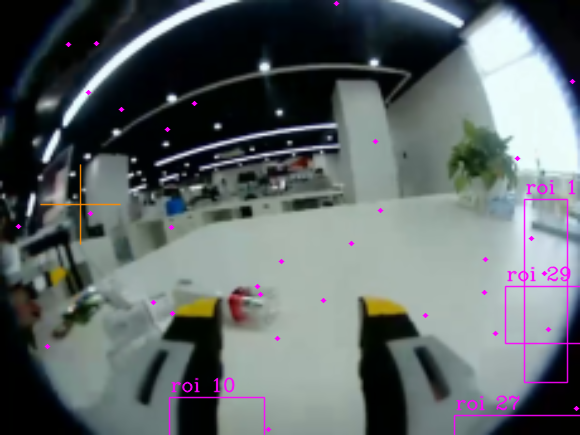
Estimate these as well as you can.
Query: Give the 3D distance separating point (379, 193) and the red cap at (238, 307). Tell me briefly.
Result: About 2.68 metres apart.
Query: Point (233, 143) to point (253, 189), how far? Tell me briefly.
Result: Looks like 1.45 metres.
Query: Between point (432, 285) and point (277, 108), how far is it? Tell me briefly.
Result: ~4.13 metres
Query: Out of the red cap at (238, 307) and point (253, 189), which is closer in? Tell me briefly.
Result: The red cap at (238, 307), it seems.
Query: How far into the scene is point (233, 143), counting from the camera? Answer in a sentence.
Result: I'd say 4.56 metres.
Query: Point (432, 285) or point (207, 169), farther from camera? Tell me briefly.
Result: Point (207, 169).
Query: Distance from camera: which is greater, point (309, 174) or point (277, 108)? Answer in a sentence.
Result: Point (309, 174) sits farther back.
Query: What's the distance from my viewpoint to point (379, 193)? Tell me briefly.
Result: Maybe 2.49 metres.
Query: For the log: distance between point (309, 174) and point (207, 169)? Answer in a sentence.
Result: My estimate is 2.68 metres.
